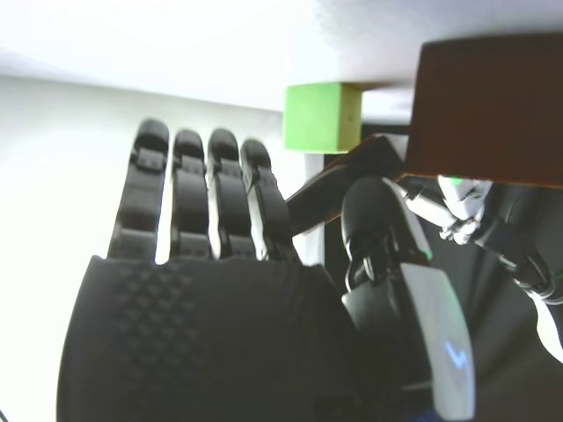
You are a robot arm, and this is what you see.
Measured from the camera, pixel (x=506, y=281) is 0.693 m away.
